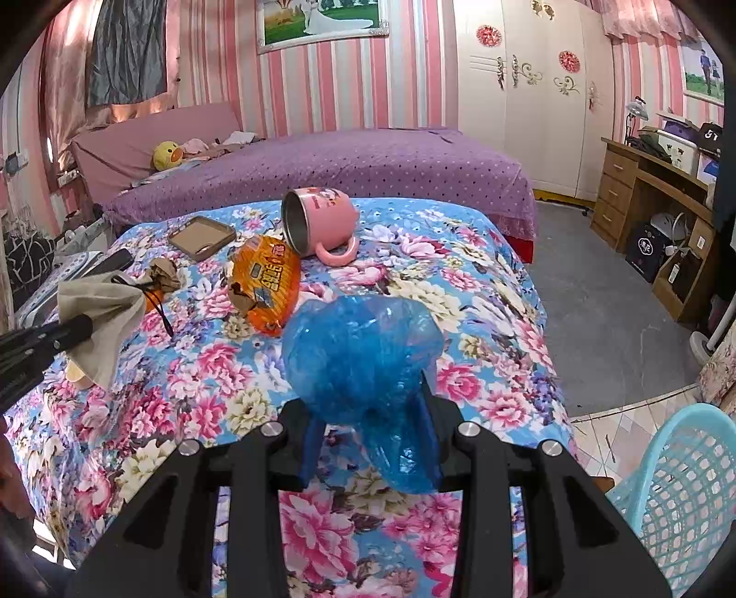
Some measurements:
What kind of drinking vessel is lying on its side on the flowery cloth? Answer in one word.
Mug

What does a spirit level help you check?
Whether a surface is level

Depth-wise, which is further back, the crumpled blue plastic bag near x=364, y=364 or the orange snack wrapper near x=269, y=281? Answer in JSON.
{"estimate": "orange snack wrapper"}

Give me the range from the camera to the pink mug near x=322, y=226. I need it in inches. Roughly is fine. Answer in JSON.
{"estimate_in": 11}

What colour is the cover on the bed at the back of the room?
Purple with dark dots

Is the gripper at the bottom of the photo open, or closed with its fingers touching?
It is open, with a gap between its two fingers.

